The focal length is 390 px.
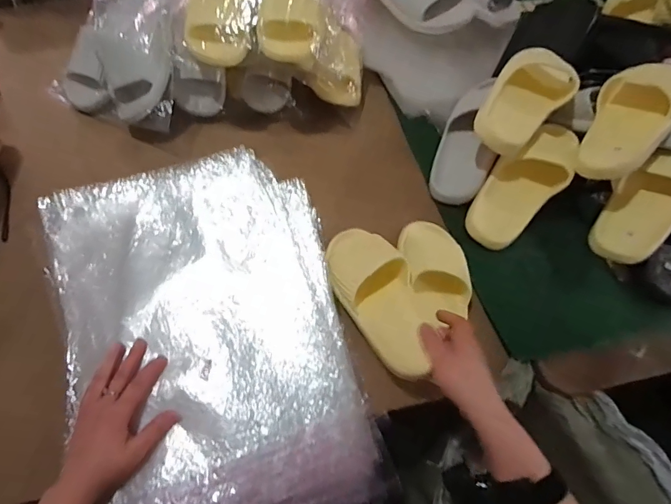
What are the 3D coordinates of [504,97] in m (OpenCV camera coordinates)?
(0.263, -0.243, 0.668)

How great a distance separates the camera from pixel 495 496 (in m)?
0.40

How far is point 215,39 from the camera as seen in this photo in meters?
0.59

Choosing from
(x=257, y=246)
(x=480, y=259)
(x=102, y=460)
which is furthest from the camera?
(x=480, y=259)

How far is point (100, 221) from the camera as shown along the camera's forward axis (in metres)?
0.49

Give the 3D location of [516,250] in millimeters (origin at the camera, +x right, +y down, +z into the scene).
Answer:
(293, 0, 683)

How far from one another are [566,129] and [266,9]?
546 millimetres

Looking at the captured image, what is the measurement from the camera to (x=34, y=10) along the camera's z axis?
2.638ft

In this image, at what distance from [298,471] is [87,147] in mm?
646

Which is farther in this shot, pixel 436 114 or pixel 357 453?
pixel 436 114

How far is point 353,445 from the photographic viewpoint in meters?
0.46

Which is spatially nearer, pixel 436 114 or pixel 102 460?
pixel 102 460

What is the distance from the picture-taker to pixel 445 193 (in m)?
0.70

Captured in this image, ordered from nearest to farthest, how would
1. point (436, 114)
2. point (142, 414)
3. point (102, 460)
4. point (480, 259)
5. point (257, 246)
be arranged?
point (102, 460) < point (142, 414) < point (257, 246) < point (480, 259) < point (436, 114)

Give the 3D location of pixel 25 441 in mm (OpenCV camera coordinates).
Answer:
(-418, 255, 465)

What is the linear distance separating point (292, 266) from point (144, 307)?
20.8 cm

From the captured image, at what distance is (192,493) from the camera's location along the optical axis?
40.2 cm

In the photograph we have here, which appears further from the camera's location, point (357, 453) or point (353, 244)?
point (353, 244)

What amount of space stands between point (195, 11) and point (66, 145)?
319mm

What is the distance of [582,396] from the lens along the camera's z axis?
60.0cm

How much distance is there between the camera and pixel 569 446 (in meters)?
0.58

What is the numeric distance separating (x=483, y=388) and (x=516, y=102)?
0.47m

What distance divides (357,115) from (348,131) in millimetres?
44
